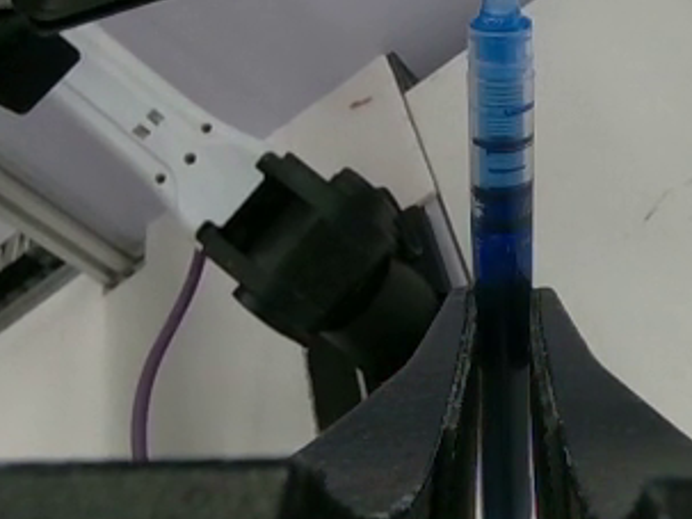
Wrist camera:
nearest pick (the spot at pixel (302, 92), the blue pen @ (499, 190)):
the blue pen @ (499, 190)
